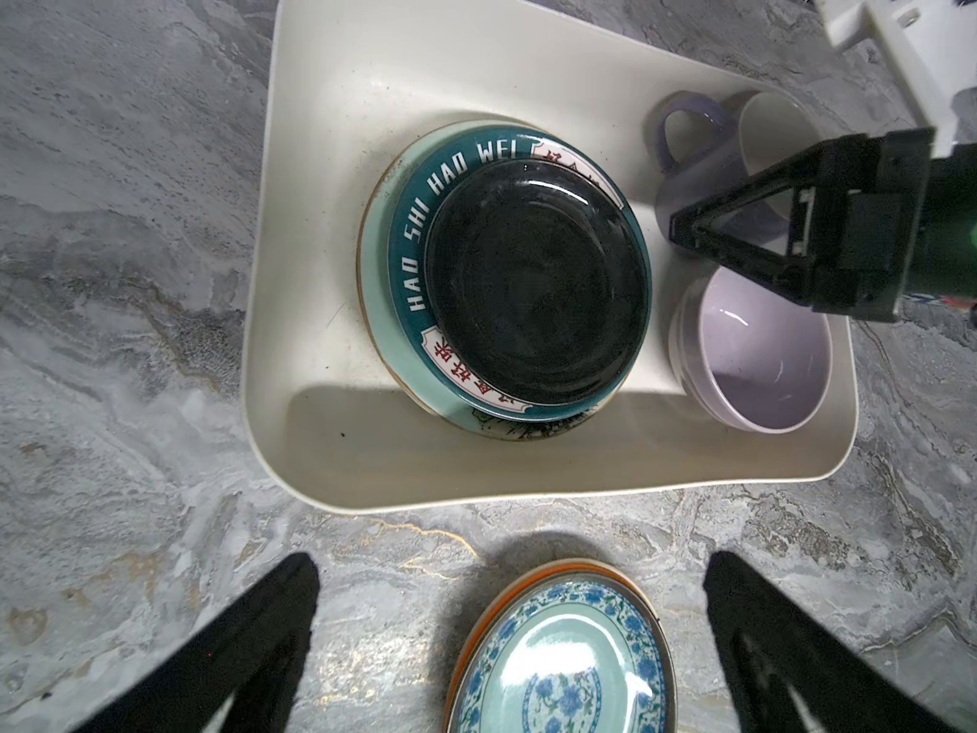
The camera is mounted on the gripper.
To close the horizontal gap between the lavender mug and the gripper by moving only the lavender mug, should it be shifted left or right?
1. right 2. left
2
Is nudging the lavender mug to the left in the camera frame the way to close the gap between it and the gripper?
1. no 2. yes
2
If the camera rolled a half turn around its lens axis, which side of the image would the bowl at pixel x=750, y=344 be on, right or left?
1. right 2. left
2
